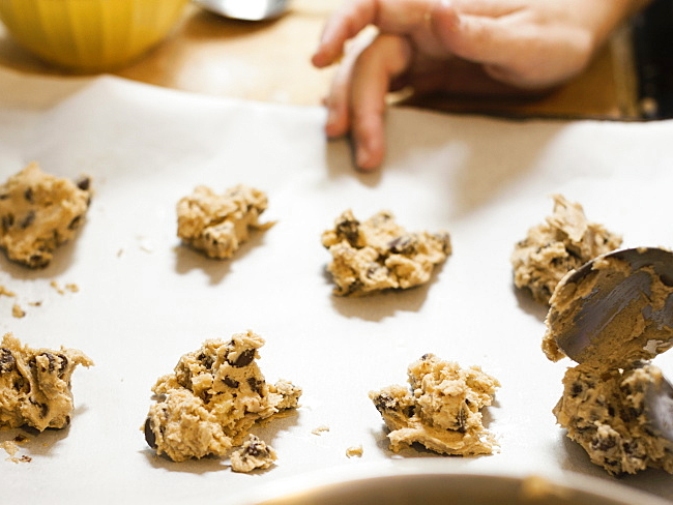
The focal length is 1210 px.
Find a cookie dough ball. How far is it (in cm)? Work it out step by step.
Location: (214, 399)
Edge pixels: (148, 441), (260, 370)
Span in the image = sqrt((260 - 148)^2 + (441 - 370)^2) = 133 px
Real span ≈ 5.3 cm
Distance = focal length * real span / span in the image = 1210 * 5.3 / 133 = 48.2 cm
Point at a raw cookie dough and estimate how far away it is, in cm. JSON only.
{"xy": [616, 420], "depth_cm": 47.5}
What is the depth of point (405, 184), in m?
0.602
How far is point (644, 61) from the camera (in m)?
0.695
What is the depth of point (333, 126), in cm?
61.4
